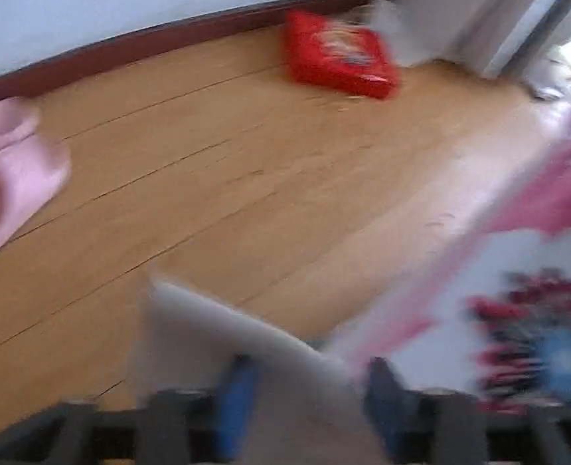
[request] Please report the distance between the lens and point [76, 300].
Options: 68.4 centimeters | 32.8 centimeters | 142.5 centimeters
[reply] 68.4 centimeters
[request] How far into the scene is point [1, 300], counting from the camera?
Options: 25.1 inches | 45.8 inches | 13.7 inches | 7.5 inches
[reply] 25.1 inches
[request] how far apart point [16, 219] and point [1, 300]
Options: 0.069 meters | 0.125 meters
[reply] 0.125 meters
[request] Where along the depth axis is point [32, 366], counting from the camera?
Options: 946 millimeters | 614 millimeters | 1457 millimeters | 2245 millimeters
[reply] 614 millimeters
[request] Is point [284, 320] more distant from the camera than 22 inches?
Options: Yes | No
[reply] Yes
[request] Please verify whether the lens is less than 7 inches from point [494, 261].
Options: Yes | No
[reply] No
